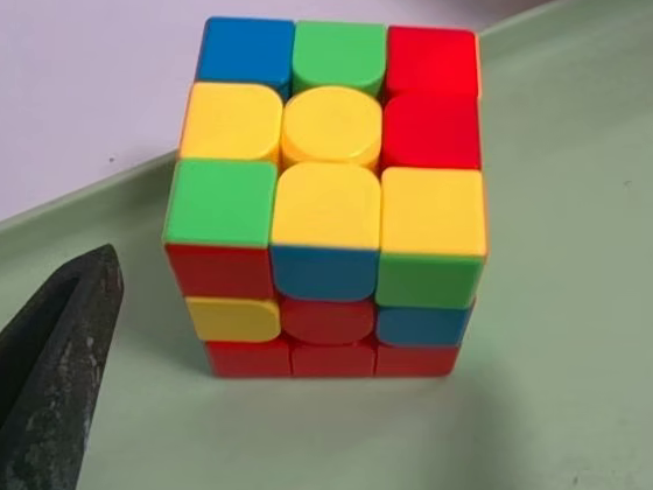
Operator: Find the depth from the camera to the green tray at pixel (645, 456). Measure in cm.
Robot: It's roughly 17 cm from the lens.
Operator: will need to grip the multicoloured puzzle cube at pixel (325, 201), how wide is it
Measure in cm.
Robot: Roughly 6 cm.
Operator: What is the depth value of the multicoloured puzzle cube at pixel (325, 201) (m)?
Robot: About 0.13 m from the camera.
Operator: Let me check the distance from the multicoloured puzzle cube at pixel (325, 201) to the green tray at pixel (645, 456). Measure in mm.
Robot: approx 94 mm
